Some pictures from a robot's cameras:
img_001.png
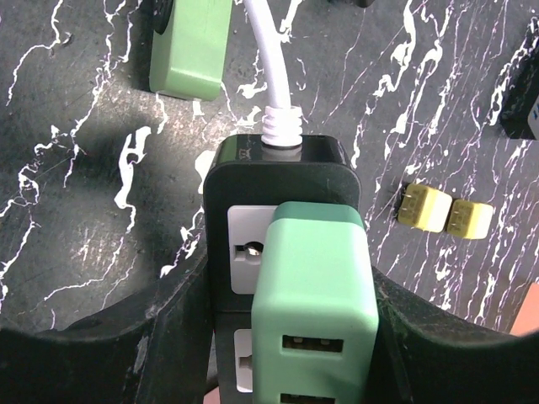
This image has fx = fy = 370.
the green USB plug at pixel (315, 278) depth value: 8.2 centimetres.
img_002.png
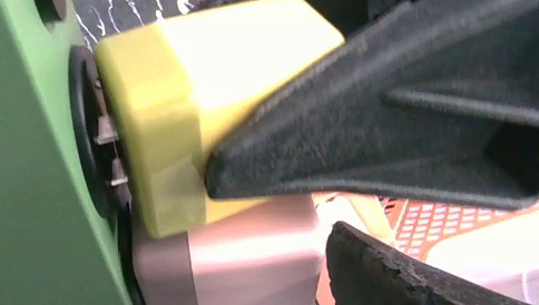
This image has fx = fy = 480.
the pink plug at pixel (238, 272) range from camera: 10.1 centimetres.
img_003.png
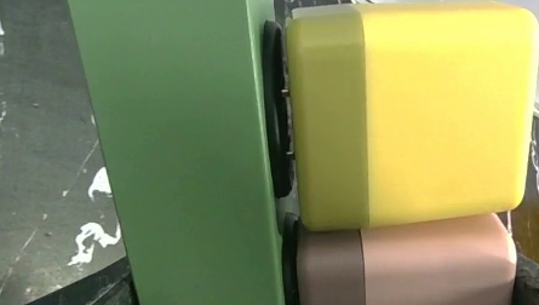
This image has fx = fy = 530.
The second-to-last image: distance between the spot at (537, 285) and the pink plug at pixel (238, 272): 48.3 centimetres.
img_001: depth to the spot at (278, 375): 8.3 centimetres.
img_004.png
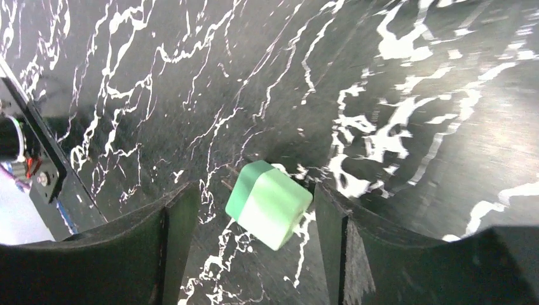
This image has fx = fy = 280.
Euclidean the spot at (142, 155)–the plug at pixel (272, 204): 16.2 centimetres.
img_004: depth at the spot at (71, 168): 34.3 centimetres.
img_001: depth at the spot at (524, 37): 40.4 centimetres.
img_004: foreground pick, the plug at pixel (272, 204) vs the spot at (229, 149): The plug at pixel (272, 204).
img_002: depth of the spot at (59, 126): 6.5 centimetres.
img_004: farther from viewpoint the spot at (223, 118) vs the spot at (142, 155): The spot at (142, 155).
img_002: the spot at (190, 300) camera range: 10.4 centimetres.
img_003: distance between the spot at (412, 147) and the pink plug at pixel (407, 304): 2.9 centimetres.
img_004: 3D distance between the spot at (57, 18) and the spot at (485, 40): 40.5 centimetres.
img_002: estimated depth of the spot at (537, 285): 49.7 centimetres.
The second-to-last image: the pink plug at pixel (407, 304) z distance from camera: 9.2 centimetres.
